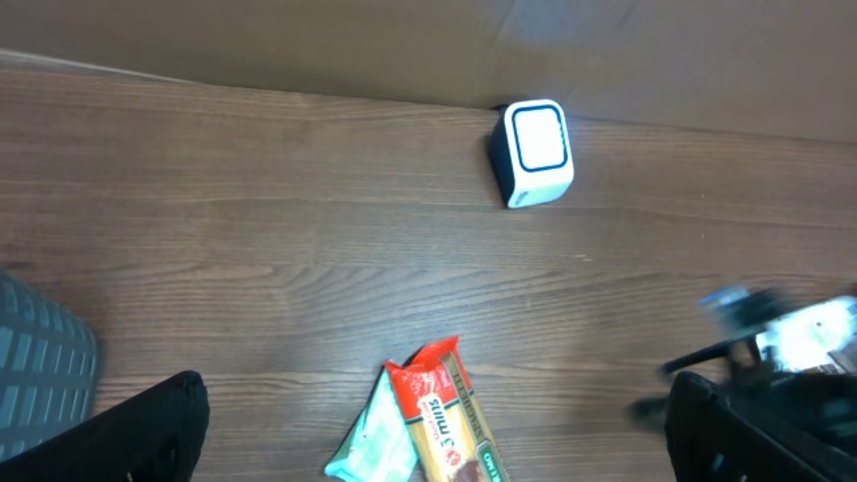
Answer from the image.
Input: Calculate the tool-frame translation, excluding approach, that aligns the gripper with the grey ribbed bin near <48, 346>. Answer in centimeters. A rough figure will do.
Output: left by 30 cm, then down by 15 cm
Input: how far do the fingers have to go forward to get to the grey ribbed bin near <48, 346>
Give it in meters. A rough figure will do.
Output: 0.20 m
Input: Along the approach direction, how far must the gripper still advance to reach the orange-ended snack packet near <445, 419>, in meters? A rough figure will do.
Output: 0.27 m
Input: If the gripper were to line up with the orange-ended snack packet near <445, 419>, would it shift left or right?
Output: right
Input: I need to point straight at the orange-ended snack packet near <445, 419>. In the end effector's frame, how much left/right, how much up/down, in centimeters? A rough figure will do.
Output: right by 1 cm, then down by 31 cm
